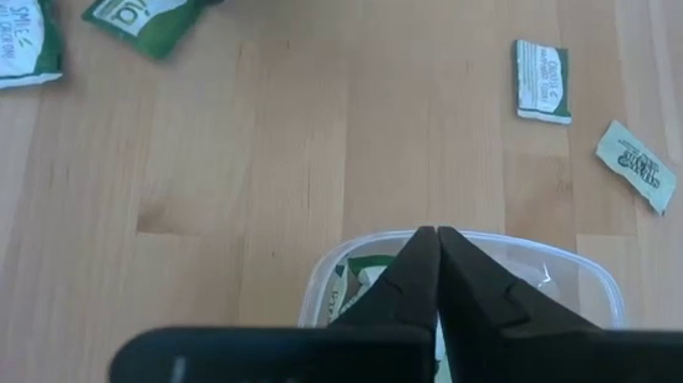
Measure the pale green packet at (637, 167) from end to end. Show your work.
Physical span ≈ 6.2 cm
Edge pixels: (604, 136), (670, 197)
Span in pixels = √((670 − 604)² + (197 − 136)²) = 90 px
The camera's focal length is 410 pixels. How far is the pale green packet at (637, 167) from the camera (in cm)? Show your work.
Depth = focal length × physical span / span in pixels = 410 × 6.2 / 90 = 28.2 cm
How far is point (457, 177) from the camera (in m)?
0.232
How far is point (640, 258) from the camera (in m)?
0.255
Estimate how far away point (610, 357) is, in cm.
3.4
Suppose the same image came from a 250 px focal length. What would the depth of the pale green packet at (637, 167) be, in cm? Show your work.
Depth = focal length × physical span / span in pixels = 250 × 6.2 / 90 = 17.2 cm
